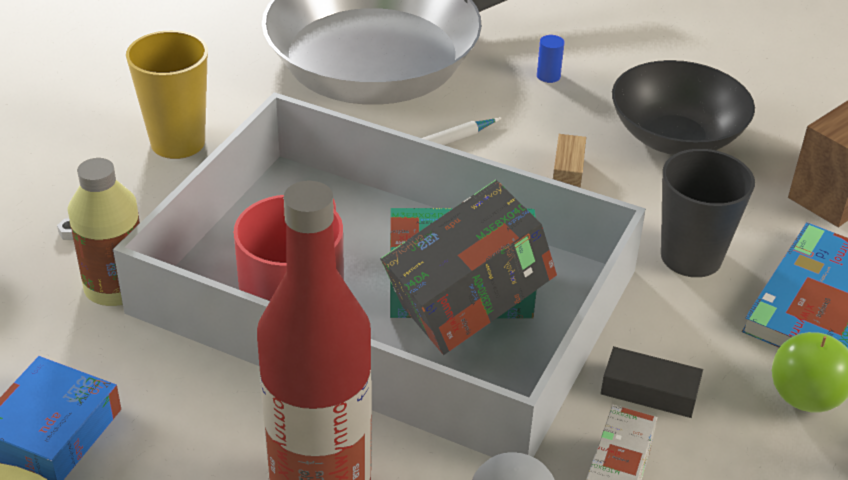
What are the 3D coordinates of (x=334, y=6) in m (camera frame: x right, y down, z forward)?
(-0.104, -0.271, 1.514)

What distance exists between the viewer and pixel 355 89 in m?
1.356

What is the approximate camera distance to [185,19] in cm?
150.3

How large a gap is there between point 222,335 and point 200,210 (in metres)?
0.151

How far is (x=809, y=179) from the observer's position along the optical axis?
1.253 meters

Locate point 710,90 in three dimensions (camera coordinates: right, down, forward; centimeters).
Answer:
(30.3, -15.8, 137.7)

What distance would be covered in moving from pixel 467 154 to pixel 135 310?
330 mm

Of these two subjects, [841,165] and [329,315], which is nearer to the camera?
[329,315]

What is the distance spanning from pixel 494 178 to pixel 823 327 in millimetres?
318

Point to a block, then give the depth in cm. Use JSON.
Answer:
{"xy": [651, 381], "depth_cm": 106.3}

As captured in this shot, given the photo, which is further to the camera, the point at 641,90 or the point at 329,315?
the point at 641,90

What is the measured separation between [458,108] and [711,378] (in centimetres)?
43.5

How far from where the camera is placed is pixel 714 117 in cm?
136.7

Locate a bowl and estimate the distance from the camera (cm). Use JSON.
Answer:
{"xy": [682, 105], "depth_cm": 138.5}

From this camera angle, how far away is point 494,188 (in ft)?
3.455

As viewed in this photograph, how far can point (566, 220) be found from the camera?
3.902 ft

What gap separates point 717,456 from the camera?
103.5cm

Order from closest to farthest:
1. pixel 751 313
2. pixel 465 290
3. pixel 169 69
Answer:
pixel 465 290 → pixel 751 313 → pixel 169 69

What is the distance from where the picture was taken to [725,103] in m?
1.364
